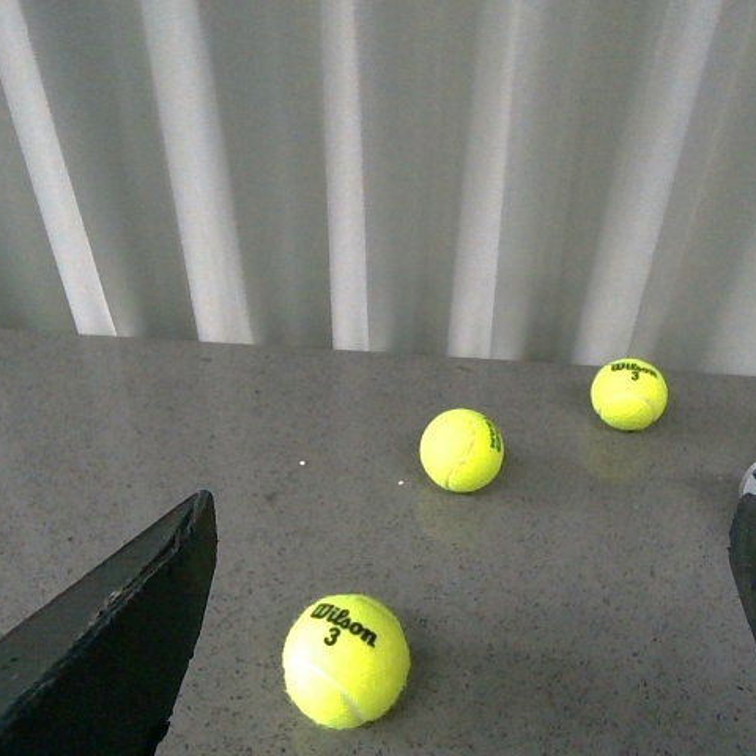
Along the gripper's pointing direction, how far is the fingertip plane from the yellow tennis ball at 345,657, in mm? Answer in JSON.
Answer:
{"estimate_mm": 132}
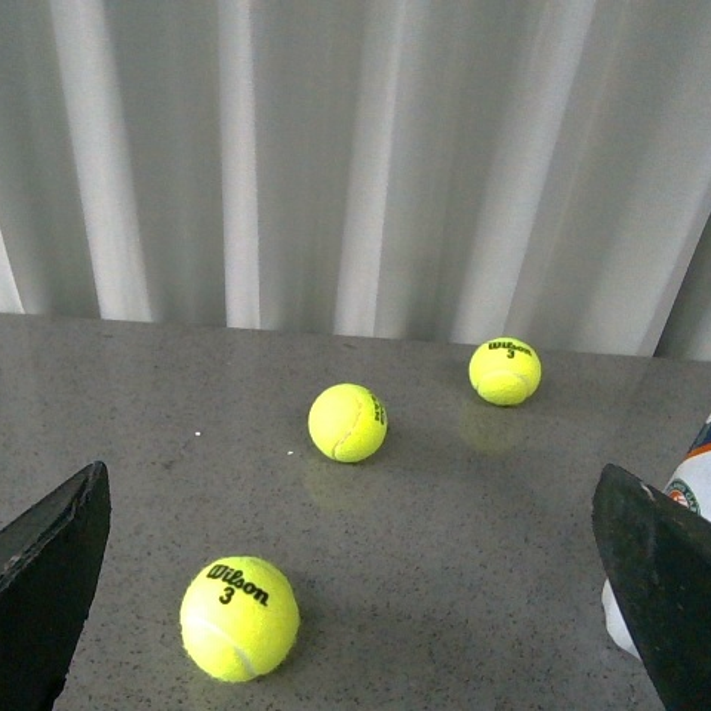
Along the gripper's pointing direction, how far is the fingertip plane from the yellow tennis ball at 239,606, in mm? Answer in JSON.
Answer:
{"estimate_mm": 138}
